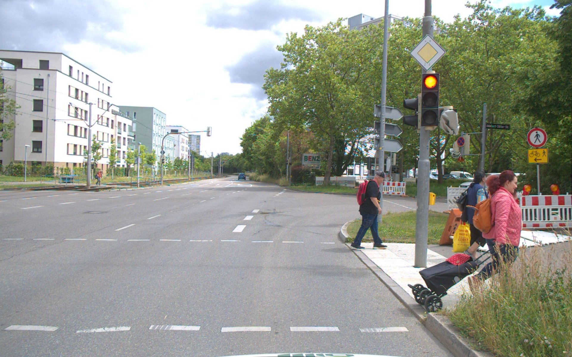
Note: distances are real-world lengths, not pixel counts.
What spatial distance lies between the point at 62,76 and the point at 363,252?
73247 millimetres

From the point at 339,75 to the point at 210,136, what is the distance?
1739 cm

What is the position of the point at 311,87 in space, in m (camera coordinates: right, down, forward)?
(1.83, -7.41, 42.23)

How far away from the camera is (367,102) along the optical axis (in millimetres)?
43390

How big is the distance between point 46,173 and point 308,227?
61599 millimetres

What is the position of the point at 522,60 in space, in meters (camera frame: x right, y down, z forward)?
(9.43, -4.47, 19.60)

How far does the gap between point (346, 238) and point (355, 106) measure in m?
29.3

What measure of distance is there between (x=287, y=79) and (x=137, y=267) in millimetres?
39642

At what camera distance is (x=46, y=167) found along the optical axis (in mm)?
69960

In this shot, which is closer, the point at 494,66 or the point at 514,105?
the point at 514,105

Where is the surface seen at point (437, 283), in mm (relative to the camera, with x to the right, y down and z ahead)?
(1619, 1131, 5306)

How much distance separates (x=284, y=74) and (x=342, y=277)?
38.3 metres

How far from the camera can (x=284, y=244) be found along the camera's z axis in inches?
420

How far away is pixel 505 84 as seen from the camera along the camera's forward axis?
1220 inches

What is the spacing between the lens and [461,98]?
1442 inches

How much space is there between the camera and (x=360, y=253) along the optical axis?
369 inches

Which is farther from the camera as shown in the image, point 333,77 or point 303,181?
point 303,181

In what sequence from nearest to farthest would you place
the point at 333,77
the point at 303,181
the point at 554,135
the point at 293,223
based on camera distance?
the point at 293,223 → the point at 554,135 → the point at 333,77 → the point at 303,181

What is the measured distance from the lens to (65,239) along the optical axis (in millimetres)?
10717

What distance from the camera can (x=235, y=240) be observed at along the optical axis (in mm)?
10947

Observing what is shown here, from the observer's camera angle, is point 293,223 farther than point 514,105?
No

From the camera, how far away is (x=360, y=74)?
4497cm

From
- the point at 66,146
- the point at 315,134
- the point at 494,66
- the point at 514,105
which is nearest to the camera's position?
the point at 514,105
